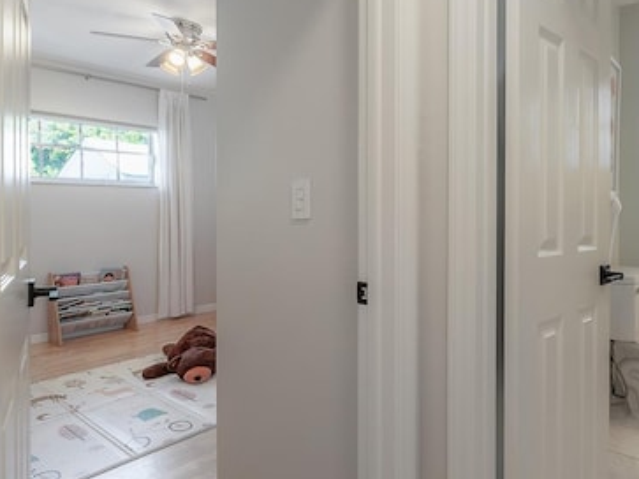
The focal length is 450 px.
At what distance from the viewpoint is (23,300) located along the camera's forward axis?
3.32 feet

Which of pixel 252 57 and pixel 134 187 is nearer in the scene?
pixel 252 57

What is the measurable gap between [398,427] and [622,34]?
9.74 feet

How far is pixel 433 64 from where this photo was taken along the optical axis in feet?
3.40

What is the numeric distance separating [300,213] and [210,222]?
4385 mm

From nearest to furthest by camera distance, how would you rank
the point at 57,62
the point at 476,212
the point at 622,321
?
the point at 476,212 < the point at 622,321 < the point at 57,62

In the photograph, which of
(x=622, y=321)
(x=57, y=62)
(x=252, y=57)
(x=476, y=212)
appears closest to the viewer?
(x=476, y=212)

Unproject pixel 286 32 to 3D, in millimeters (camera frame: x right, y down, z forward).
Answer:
(-91, -656, 1448)

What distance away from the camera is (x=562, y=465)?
119cm

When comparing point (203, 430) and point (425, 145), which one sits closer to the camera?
point (425, 145)

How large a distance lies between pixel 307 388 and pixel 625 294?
1820 mm

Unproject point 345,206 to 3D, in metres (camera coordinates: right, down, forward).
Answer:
(0.09, -0.09, 1.27)

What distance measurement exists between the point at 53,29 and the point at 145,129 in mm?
1483

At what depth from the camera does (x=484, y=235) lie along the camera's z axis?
0.98 meters

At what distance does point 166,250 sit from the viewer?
520 cm

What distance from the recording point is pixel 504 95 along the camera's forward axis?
104cm

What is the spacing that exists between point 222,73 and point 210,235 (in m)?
4.05

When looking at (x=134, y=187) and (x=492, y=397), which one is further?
(x=134, y=187)

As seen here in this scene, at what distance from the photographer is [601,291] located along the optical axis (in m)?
1.33

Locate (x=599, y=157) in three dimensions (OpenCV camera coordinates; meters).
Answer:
(0.90, -0.26, 1.31)

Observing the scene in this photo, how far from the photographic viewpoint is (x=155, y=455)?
229 cm

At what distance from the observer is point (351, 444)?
1282 mm

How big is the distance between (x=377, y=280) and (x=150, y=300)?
15.0ft
